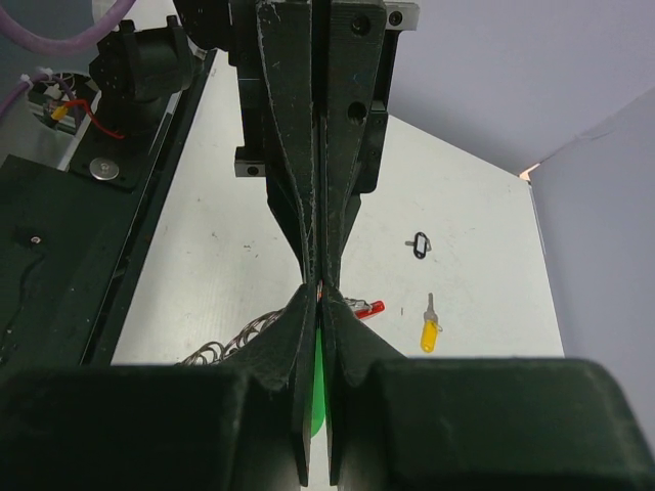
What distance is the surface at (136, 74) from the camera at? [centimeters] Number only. 38.1
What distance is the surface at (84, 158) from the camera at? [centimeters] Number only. 44.8
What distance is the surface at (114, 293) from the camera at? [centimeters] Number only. 41.2
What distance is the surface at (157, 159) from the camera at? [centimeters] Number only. 50.0
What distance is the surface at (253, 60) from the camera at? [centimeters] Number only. 17.0
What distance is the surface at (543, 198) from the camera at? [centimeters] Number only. 86.9
